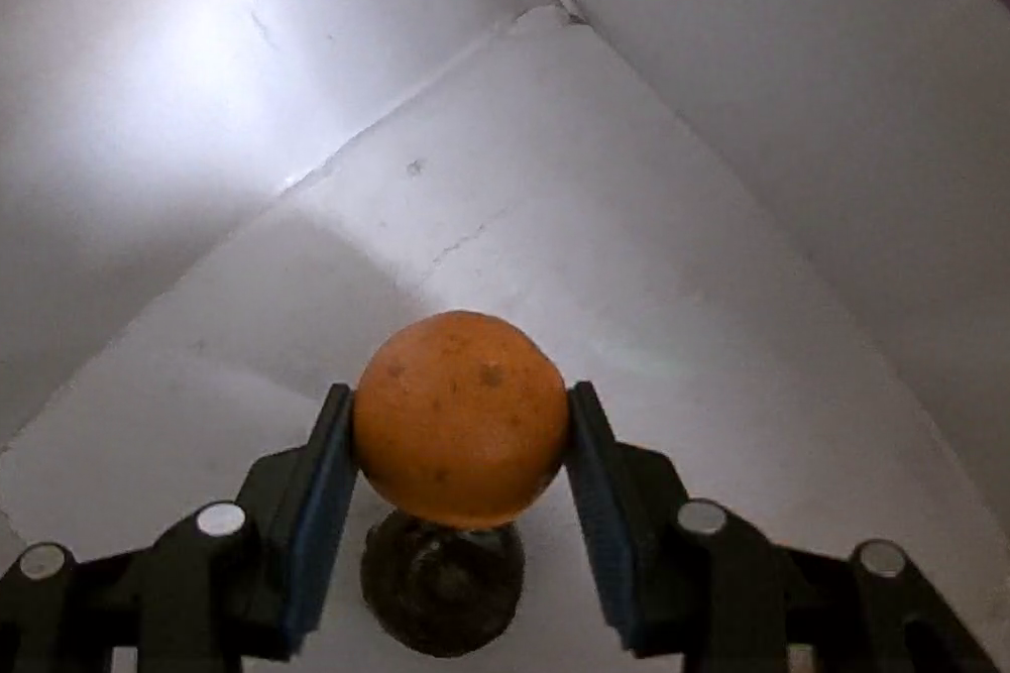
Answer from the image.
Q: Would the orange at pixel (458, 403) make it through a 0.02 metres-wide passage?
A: Nope
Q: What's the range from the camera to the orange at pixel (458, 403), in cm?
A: 9.8
